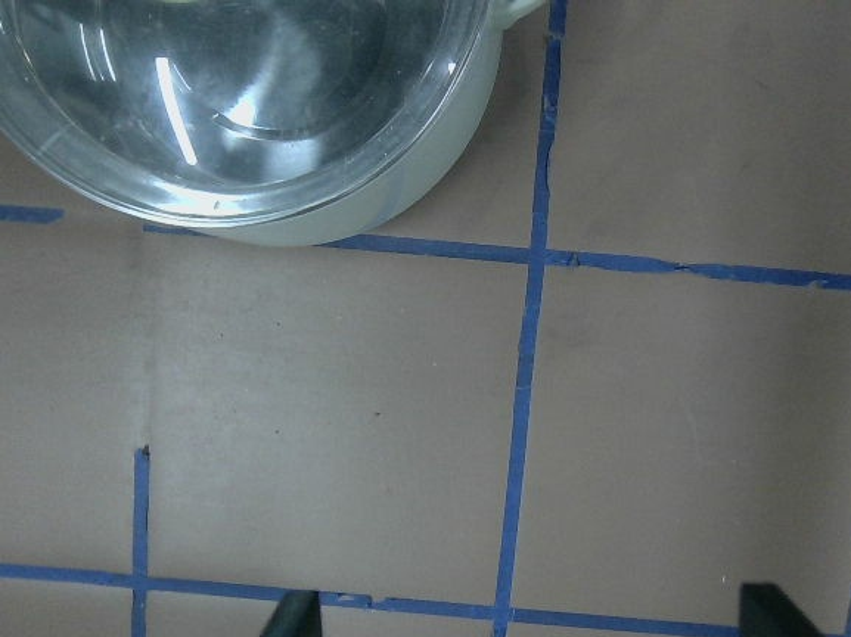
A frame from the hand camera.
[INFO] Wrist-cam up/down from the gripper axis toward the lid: up
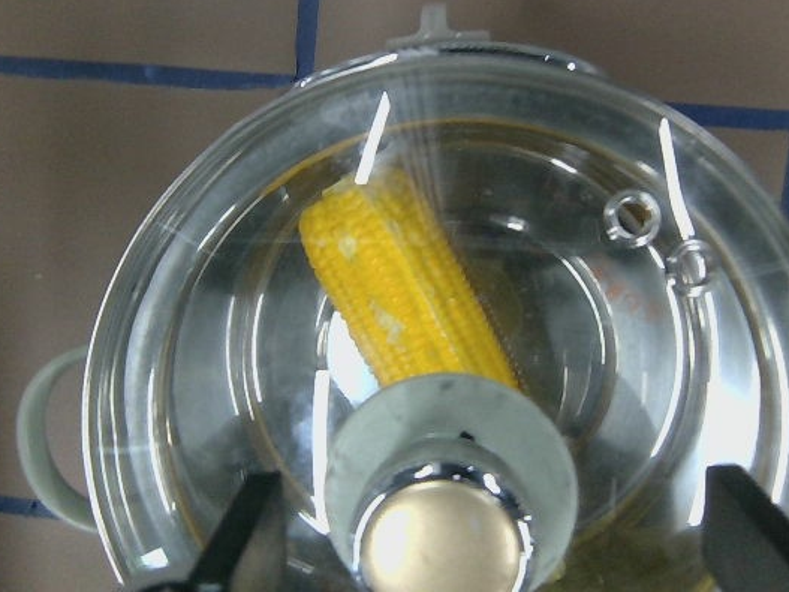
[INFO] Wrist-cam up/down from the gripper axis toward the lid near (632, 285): up
